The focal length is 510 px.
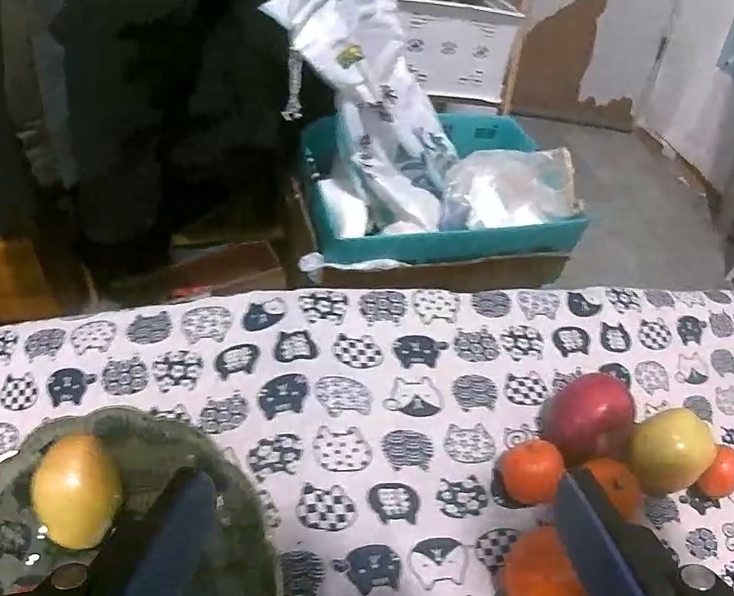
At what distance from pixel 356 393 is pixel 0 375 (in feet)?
1.05

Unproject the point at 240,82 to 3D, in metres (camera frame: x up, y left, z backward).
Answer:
(0.267, 0.156, -0.570)

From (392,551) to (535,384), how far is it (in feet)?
0.66

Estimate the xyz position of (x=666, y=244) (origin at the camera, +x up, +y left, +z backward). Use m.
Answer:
(0.166, -0.846, -1.252)

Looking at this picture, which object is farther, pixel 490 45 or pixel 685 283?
pixel 685 283

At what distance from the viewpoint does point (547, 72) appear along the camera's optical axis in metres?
1.60

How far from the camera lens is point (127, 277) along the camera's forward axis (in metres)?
0.84

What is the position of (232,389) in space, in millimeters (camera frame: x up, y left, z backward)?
(-70, 104, -378)

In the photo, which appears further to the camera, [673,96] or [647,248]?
[673,96]

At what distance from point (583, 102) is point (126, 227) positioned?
5.591 ft

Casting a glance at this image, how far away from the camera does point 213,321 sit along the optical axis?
1.374ft

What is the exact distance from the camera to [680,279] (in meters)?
1.15

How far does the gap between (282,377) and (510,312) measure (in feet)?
0.72

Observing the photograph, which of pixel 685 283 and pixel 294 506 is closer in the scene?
pixel 294 506

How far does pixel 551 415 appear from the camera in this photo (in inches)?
14.65

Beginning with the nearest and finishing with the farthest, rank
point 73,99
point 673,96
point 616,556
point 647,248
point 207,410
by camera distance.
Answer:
point 616,556 → point 207,410 → point 73,99 → point 647,248 → point 673,96

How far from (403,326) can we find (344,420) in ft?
0.37

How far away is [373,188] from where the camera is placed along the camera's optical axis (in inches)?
24.60

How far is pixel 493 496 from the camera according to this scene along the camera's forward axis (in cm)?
34.5

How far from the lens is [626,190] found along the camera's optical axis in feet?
4.70

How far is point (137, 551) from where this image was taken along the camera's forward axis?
7.7 centimetres

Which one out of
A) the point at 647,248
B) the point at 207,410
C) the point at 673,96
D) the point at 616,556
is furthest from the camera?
the point at 673,96

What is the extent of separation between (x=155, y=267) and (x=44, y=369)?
489 millimetres
